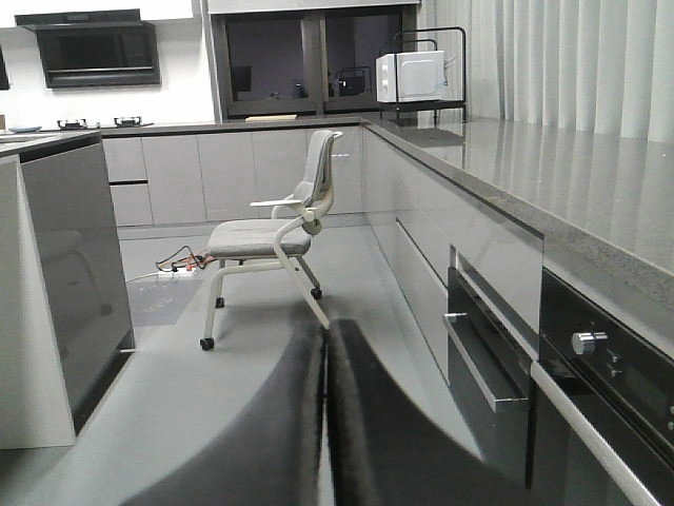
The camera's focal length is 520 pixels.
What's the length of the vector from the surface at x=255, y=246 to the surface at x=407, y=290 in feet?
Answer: It's about 2.4 feet.
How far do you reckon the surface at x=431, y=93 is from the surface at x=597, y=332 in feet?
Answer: That's roughly 7.2 feet.
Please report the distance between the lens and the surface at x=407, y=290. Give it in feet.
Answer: 7.8 feet or so.
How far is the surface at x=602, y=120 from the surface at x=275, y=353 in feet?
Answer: I get 4.9 feet.
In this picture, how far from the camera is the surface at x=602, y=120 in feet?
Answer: That's 5.9 feet.
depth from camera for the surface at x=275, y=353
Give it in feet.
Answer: 7.0 feet or so.
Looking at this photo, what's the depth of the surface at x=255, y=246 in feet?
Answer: About 7.1 feet from the camera.
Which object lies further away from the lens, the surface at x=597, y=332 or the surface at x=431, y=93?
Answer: Probably the surface at x=431, y=93.
